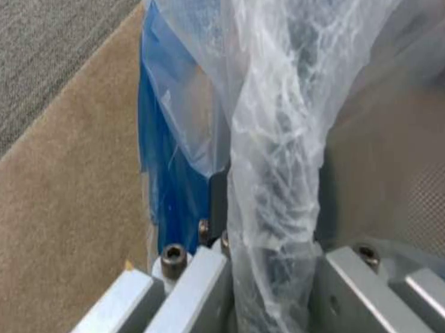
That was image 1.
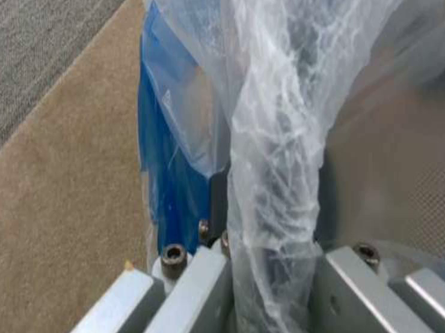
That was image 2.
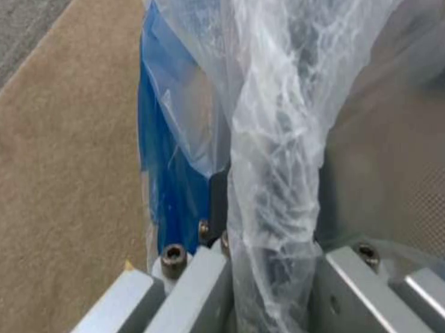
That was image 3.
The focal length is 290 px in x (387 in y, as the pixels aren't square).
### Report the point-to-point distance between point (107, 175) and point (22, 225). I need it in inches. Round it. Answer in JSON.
{"value_in": 4}

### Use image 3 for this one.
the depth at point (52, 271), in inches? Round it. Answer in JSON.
{"value_in": 14}

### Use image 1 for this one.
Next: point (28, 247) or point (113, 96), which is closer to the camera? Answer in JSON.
{"value": "point (28, 247)"}

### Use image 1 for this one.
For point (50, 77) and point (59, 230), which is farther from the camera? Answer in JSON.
{"value": "point (50, 77)"}

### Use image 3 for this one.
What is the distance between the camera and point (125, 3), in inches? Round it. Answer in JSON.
{"value_in": 20}

